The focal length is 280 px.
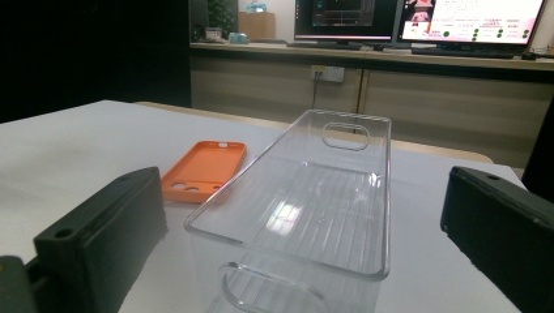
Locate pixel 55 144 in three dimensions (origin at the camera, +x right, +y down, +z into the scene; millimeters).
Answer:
(-330, -19, 421)

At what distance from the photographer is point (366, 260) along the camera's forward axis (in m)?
0.225

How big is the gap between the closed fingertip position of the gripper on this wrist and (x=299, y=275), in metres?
0.045

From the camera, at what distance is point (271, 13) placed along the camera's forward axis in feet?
7.907

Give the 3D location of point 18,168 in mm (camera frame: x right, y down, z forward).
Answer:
(-319, 15, 349)

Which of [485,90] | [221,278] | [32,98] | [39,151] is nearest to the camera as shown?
[221,278]

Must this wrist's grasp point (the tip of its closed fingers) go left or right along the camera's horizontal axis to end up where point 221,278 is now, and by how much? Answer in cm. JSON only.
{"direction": "left", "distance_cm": 3.6}

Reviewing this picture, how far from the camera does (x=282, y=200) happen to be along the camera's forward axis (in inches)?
11.78

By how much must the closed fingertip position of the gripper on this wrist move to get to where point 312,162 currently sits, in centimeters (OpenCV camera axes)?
(4.1, -0.1, 27.3)

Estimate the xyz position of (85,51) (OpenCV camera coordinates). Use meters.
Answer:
(-0.902, -0.500, 1.332)

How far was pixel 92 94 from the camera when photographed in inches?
54.98

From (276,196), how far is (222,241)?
0.160 metres

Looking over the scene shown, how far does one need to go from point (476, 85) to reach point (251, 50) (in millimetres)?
1037

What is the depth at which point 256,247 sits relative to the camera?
0.127 meters

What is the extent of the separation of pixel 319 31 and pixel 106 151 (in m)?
1.662

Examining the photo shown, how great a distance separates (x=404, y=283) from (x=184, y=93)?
4.649ft

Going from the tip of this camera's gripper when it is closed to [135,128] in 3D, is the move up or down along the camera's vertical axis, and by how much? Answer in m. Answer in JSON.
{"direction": "up", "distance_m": 0.058}

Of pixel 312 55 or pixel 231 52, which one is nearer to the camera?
pixel 312 55

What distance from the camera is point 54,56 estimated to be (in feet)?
3.971

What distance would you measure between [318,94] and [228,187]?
1.446 metres

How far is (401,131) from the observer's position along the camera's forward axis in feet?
4.891

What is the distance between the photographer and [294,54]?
1.179 m

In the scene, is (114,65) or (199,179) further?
(114,65)

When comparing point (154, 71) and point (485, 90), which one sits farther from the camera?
point (154, 71)

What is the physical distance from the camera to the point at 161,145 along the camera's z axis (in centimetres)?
43.0

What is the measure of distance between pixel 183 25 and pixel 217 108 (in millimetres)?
571

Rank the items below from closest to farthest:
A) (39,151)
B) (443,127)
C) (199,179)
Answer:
(199,179) → (39,151) → (443,127)
